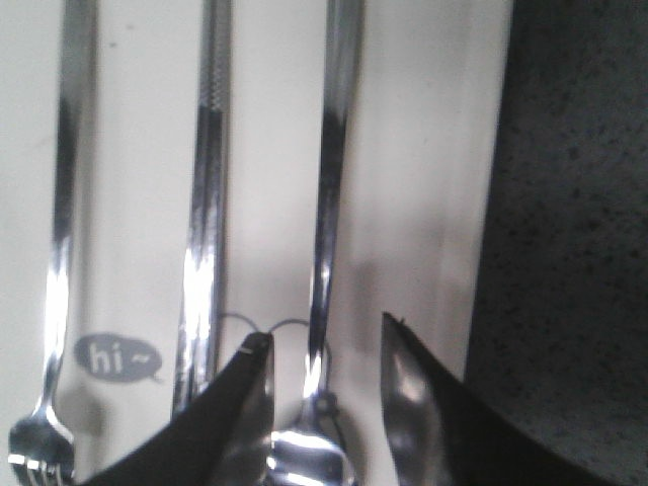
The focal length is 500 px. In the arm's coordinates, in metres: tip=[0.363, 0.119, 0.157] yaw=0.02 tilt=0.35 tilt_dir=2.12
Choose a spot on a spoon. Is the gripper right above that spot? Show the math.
Spoon: at (305, 458)
Going straight down, the gripper lands at: (356, 323)
Error right in the picture ~ -0.015 m
Error up in the picture ~ -0.040 m
Picture right, in the arm's axes = (cos(yaw), sin(yaw)) = (cos(0.02), sin(0.02)) = (1.000, 0.020)
Picture up, in the arm's axes = (-sin(yaw), cos(yaw)) = (-0.020, 1.000)
Move = error right * picture right + error up * picture up = -0.015 * (1.000, 0.020) + (-0.040) * (-0.020, 1.000) = (-0.014, -0.040) m
Goal = tip + move = (0.363, 0.119) + (-0.014, -0.040) = (0.349, 0.079) m
Length of the move = sqrt((-0.014)**2 + (-0.040)**2) = 0.042 m
Lined up (within 0.02 m)? 0.042 >= 0.02, so no
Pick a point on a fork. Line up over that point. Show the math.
Fork: at (42, 444)
Going straight down, the gripper lands at: (356, 323)
Error right in the picture ~ -0.100 m
Error up in the picture ~ -0.037 m
Picture right, in the arm's axes = (cos(yaw), sin(yaw)) = (cos(0.02), sin(0.02)) = (1.000, 0.020)
Picture up, in the arm's axes = (-sin(yaw), cos(yaw)) = (-0.020, 1.000)
Move = error right * picture right + error up * picture up = -0.100 * (1.000, 0.020) + (-0.037) * (-0.020, 1.000) = (-0.099, -0.039) m
Goal = tip + move = (0.363, 0.119) + (-0.099, -0.039) = (0.264, 0.080) m
Length of the move = sqrt((-0.099)**2 + (-0.039)**2) = 0.106 m
Lined up already (within 0.02 m)? 0.106 >= 0.02, so no
